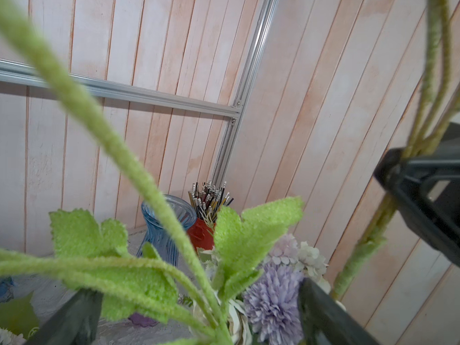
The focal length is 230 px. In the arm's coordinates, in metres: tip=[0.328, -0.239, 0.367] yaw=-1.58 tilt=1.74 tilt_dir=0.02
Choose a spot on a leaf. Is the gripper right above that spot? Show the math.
Leaf: pixel (12, 315)
Where the gripper would land: (189, 315)
Error right in the picture: about -0.224 m
Error up in the picture: about 0.207 m
Picture right, in the arm's axes = (cos(yaw), sin(yaw)) = (cos(-1.58), sin(-1.58)) = (-0.009, -1.000)
Picture up, in the arm's axes = (-sin(yaw), cos(yaw)) = (1.000, -0.009)
Move = error right * picture right + error up * picture up = -0.224 * (-0.009, -1.000) + 0.207 * (1.000, -0.009) = (0.209, 0.222) m
Goal = tip + move = (0.328, -0.239) + (0.209, 0.222) = (0.537, -0.017) m
Distance to move = sqrt(0.209^2 + 0.222^2) = 0.305 m
Lined up (within 0.02 m)? 0.305 >= 0.02, so no
